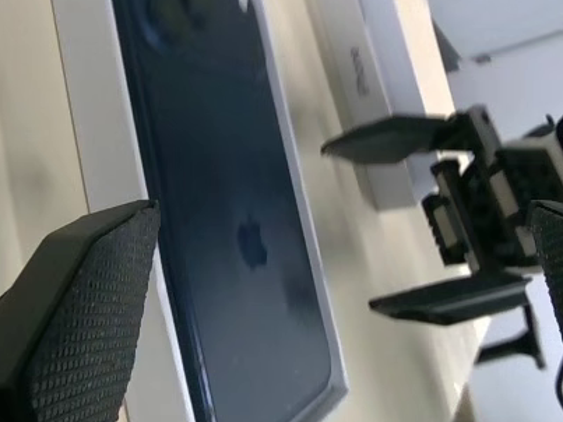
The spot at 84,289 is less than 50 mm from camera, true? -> no
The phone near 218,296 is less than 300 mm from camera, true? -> yes
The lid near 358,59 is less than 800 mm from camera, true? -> yes
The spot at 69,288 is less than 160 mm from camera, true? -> yes
